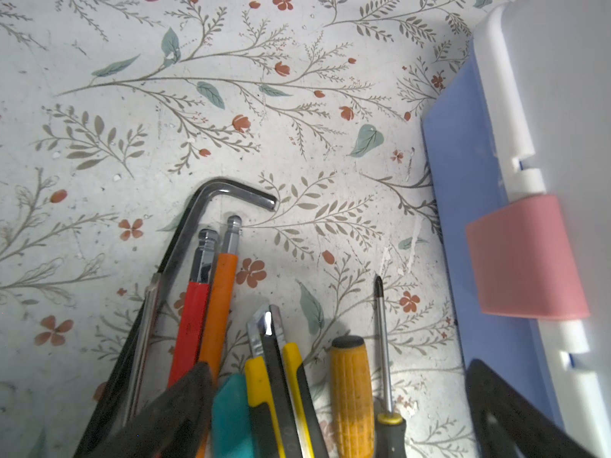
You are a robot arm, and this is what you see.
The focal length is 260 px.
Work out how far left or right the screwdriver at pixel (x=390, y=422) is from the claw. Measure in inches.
Right: 1.2 in

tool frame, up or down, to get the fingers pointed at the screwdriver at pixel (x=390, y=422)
Down

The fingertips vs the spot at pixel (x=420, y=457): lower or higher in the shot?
Higher

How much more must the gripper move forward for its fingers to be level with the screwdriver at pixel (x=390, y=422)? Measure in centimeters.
2.1 cm

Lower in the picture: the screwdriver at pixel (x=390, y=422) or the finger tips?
The screwdriver at pixel (x=390, y=422)

